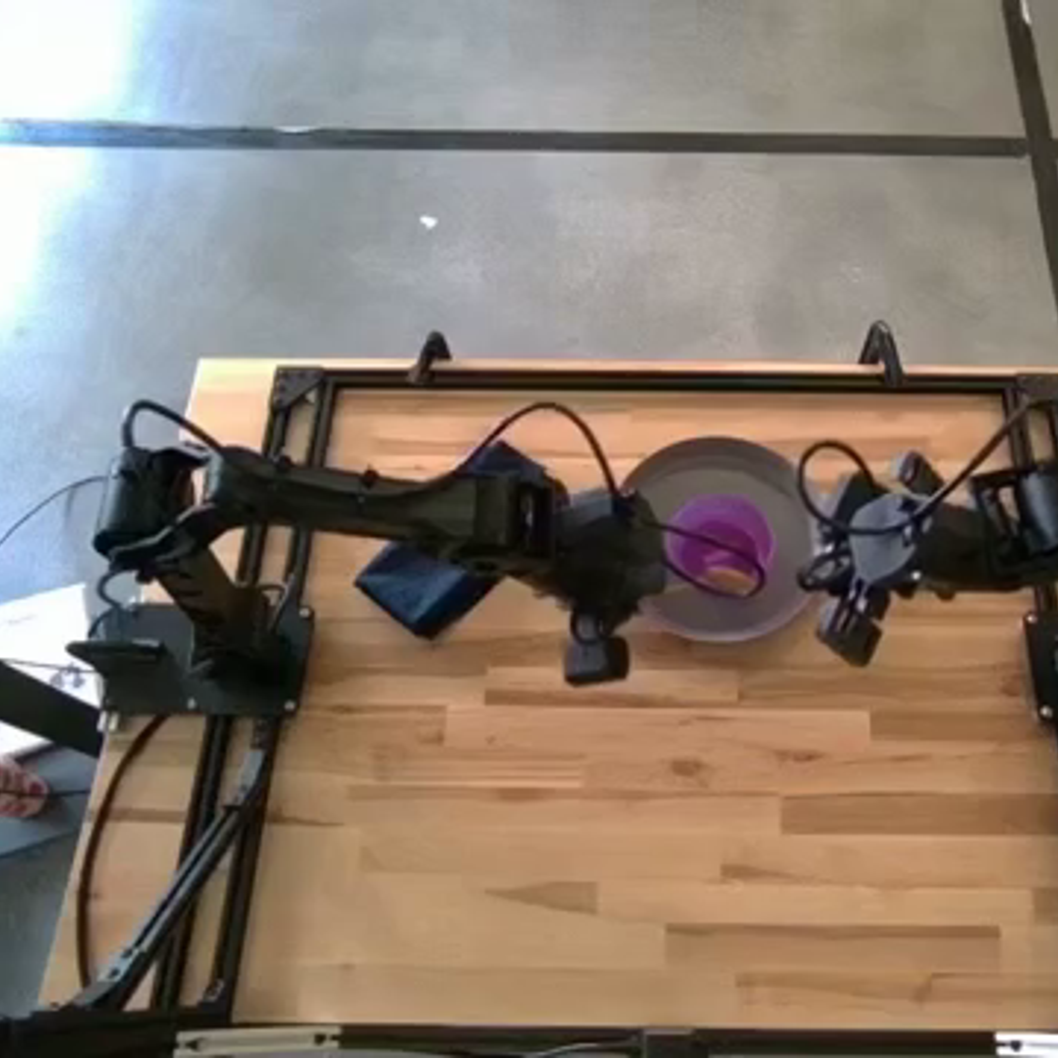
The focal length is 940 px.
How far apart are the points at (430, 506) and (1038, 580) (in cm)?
43.8
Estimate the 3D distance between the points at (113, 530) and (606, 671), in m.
0.404
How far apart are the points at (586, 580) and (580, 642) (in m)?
0.069
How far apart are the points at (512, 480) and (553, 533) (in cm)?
5.4
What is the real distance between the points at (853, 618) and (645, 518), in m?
0.187
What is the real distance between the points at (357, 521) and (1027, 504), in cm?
47.8
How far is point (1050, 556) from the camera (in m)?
0.627
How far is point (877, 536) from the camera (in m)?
0.639
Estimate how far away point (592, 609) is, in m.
0.867
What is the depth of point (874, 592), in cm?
74.6
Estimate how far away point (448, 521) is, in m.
0.715
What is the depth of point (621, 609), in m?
0.877
